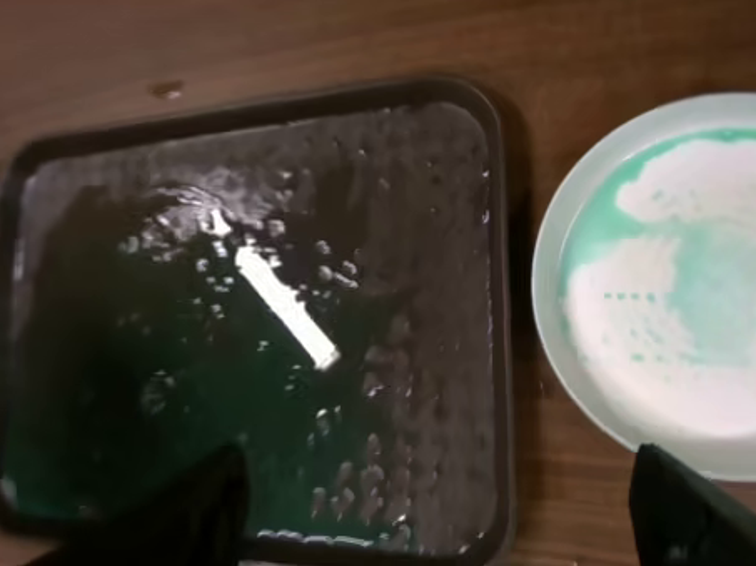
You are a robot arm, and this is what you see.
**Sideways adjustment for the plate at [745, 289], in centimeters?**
right 15.5cm

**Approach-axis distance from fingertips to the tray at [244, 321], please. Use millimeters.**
241mm

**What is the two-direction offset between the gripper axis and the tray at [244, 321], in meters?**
left 0.132m, down 0.110m

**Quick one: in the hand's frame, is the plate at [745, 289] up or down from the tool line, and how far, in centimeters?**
down 5.2cm

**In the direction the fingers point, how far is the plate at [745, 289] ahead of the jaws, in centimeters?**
17.6cm

